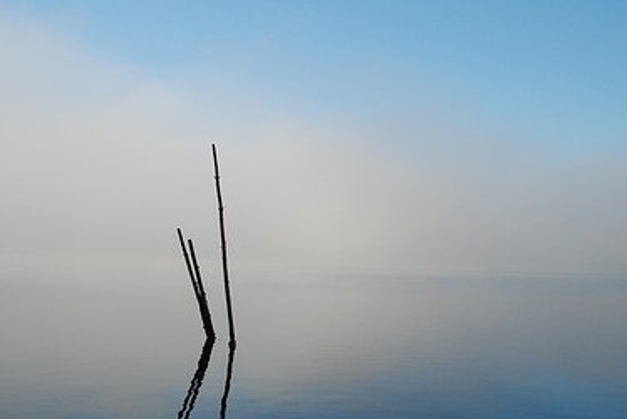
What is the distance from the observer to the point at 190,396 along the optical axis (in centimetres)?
2532

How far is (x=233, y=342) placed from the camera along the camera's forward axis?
40103 mm

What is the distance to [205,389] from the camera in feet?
88.2

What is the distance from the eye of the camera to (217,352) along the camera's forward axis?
37.8 m

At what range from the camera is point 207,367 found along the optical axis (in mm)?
32620

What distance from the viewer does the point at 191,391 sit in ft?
86.6

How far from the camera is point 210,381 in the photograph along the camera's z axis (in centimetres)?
2903
